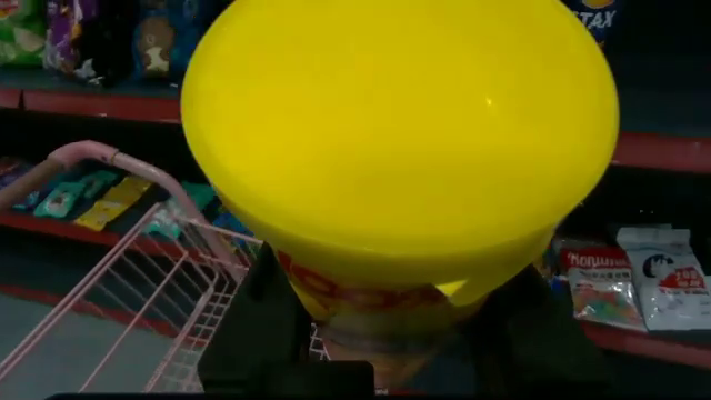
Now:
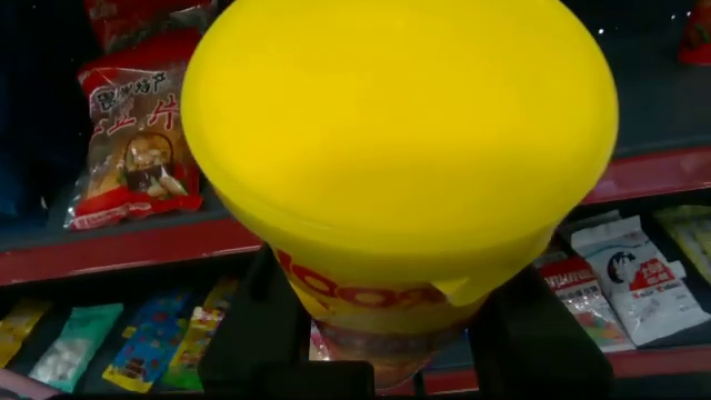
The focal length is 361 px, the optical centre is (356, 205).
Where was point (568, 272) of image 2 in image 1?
[605, 257]
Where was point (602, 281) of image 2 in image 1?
[635, 272]
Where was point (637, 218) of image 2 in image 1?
[687, 231]
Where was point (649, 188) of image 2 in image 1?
[699, 160]
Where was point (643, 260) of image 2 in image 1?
[680, 266]
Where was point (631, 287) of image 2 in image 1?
[661, 283]
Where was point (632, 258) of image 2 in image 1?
[670, 262]
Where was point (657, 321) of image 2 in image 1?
[675, 316]
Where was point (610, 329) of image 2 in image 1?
[629, 310]
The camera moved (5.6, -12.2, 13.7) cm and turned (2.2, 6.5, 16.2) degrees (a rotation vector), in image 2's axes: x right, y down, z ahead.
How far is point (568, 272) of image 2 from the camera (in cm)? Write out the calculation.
Same point in image 1: (605, 257)
Lens distortion: small
Without the rotation = (605, 257) rotated by (-2.2, -6.5, -16.2) degrees = (556, 205)
Shift in y = 205 − 272 = -67 px
Pixels from centre = 205 − 205 = 0 px
Depth = (focal length × move down − pixels from centre × move ahead) ÷ shift = (361 × (-12.2) − 0 × 13.7) ÷ (-67) = (-4404.2 − 0) ÷ (-67) = -4404.2 ÷ (-67) = 65.7 cm
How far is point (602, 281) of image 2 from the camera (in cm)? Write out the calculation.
Same point in image 1: (635, 272)
Lens distortion: small
Without the rotation = (635, 272) rotated by (-2.2, -6.5, -16.2) degrees = (584, 211)
Shift in y = 211 − 281 = -70 px
Pixels from centre = 211 − 205 = 6 px
Depth = (focal length × move down − pixels from centre × move ahead) ÷ shift = (361 × (-12.2) − 6 × 13.7) ÷ (-70) = (-4404.2 − 82.2) ÷ (-70) = -4486.4 ÷ (-70) = 64.1 cm
